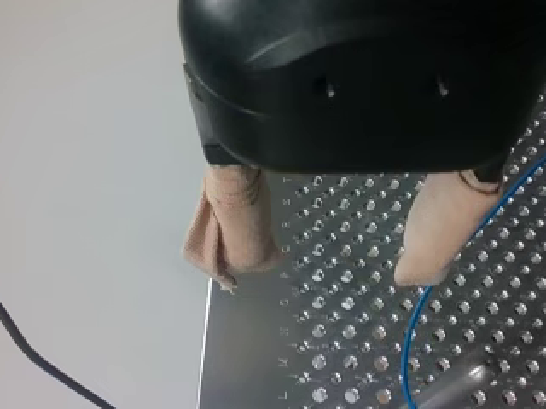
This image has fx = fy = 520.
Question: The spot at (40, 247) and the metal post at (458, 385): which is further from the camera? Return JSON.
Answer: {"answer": "spot at (40, 247)"}

